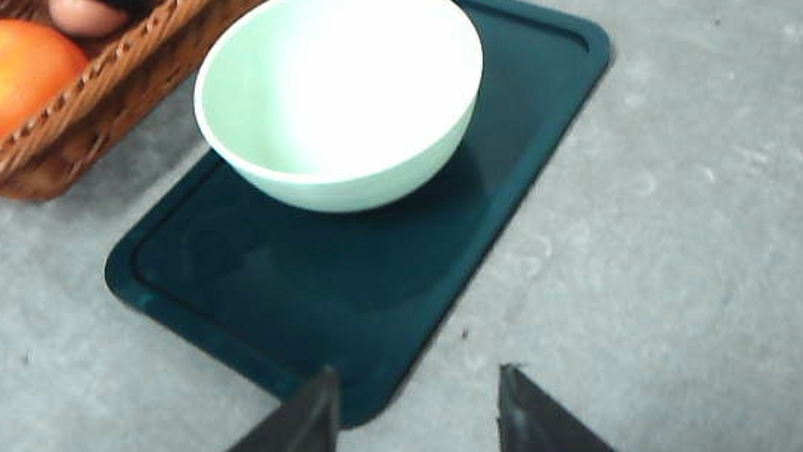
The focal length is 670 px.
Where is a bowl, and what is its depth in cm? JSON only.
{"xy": [335, 93], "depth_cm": 36.2}
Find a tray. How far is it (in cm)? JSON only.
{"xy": [282, 290], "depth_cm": 31.4}
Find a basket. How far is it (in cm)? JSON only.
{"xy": [135, 67], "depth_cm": 33.6}
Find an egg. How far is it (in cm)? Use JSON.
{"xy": [83, 16], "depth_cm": 39.2}
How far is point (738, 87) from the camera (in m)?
0.355
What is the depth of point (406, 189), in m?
0.301
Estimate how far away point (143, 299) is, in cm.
31.6
